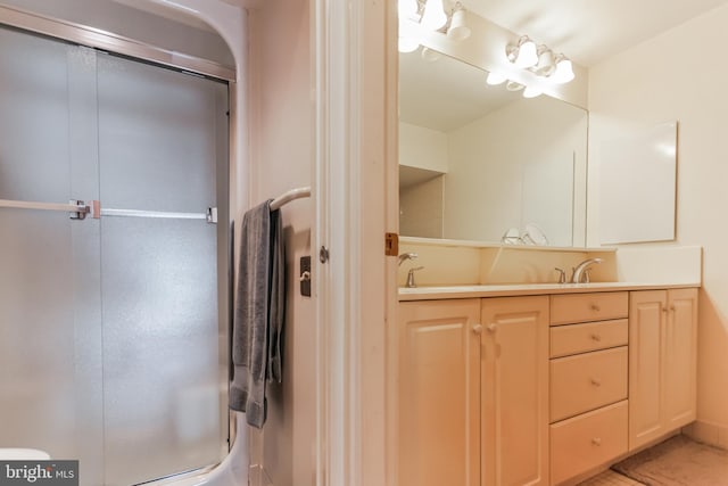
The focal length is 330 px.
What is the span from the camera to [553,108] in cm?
215

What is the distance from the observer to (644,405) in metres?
1.49

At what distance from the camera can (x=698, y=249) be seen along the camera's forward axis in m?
1.78

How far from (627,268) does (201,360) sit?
2.57m

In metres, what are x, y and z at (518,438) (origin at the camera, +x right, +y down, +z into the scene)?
(0.52, 0.66, 1.09)

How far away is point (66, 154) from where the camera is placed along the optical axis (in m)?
1.47

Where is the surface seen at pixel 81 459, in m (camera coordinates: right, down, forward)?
(-1.26, 0.97, 1.46)

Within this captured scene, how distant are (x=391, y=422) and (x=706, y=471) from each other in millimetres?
1782

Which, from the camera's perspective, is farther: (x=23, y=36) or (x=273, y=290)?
(x=23, y=36)

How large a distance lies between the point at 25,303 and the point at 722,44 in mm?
3647

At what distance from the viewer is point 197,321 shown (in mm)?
1675

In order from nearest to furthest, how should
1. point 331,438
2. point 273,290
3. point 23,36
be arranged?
1. point 331,438
2. point 273,290
3. point 23,36

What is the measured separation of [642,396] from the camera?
148 centimetres

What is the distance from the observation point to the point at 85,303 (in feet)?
4.87

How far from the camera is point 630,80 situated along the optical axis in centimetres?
209

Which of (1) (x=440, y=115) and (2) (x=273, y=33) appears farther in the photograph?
(1) (x=440, y=115)

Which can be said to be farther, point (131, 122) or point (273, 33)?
point (131, 122)

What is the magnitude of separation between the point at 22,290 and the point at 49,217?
332mm

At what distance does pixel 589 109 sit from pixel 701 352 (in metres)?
1.63

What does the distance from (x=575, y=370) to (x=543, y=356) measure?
0.68 feet

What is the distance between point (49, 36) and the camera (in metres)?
1.35

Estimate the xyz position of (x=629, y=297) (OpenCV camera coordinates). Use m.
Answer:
(1.20, 0.25, 1.47)

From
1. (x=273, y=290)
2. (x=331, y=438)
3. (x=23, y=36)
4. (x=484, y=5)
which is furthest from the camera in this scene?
(x=484, y=5)
